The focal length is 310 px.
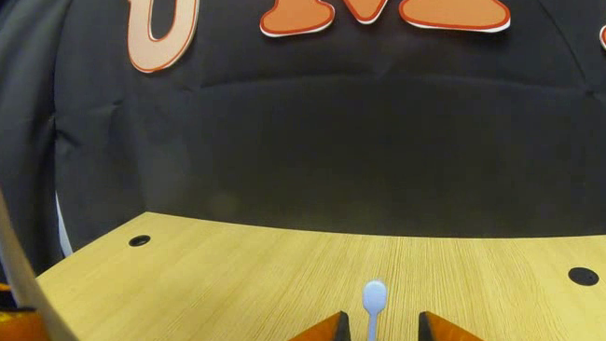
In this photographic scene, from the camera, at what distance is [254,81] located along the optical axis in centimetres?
46.0

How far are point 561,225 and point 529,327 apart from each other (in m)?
0.260

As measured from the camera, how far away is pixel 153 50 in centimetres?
50.4

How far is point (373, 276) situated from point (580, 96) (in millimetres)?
423

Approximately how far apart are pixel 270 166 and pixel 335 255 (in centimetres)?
20.1

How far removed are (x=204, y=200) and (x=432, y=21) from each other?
557mm

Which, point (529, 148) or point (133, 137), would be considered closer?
point (529, 148)

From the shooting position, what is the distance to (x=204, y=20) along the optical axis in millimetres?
443

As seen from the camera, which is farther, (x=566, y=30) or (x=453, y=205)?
(x=453, y=205)

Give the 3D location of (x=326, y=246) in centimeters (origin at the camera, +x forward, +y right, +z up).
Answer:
(47.9, 3.6, -14.2)

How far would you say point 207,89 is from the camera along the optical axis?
49.8cm

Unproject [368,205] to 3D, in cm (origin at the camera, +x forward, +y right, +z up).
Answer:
(47.7, 10.6, -6.5)

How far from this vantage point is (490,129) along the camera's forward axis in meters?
0.354

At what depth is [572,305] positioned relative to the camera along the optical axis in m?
0.206

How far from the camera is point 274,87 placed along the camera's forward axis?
451 millimetres

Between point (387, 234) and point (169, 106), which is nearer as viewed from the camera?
point (387, 234)

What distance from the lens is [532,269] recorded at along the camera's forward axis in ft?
0.984

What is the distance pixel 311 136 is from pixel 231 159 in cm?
16.9

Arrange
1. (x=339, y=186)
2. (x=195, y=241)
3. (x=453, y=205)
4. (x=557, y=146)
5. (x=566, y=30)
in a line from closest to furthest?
1. (x=566, y=30)
2. (x=557, y=146)
3. (x=453, y=205)
4. (x=339, y=186)
5. (x=195, y=241)

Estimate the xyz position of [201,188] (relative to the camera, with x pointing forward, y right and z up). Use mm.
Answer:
(605, -215, -39)

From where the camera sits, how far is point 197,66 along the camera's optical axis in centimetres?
48.6

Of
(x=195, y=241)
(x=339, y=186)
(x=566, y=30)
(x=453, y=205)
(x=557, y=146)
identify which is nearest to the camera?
(x=566, y=30)

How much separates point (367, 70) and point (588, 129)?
348 millimetres
